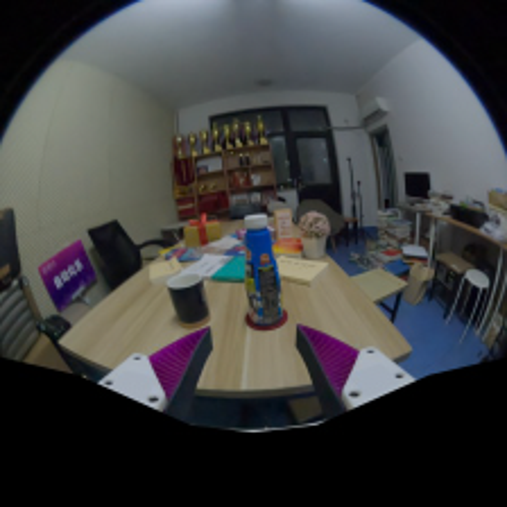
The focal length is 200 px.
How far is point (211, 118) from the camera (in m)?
3.146
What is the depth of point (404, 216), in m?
2.369
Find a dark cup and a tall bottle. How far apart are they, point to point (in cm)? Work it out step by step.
Dark cup: pixel (188, 297), depth ≈ 37.4 cm
Tall bottle: pixel (263, 268), depth ≈ 34.4 cm
Difference across the image ≈ 16.0 cm
Depth difference = 37.4 - 34.4 = 3.0 cm
Distance = sqrt(difference across the image^2 + depth difference^2) = sqrt(16.0^2 + 3.0^2) = 16.3 cm
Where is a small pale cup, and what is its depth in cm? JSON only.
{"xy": [159, 263], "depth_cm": 81.5}
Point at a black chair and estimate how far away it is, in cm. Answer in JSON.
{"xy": [114, 250], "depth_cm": 143.8}
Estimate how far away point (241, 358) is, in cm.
29.6
